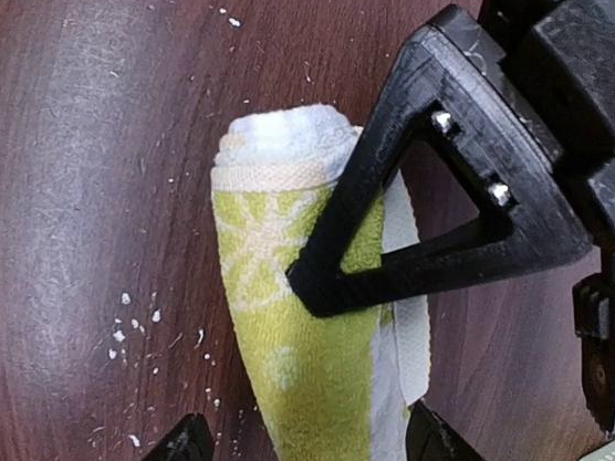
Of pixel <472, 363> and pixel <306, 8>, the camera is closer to pixel <306, 8>.
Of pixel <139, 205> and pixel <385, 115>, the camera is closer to pixel <385, 115>.
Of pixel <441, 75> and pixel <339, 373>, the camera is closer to pixel <441, 75>.
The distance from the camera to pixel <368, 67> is 0.152 m.
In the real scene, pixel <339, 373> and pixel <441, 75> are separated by 0.082 m, point to point.
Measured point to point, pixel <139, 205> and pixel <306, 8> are 0.106 m apart.
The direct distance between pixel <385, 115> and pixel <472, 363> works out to 0.151 m.
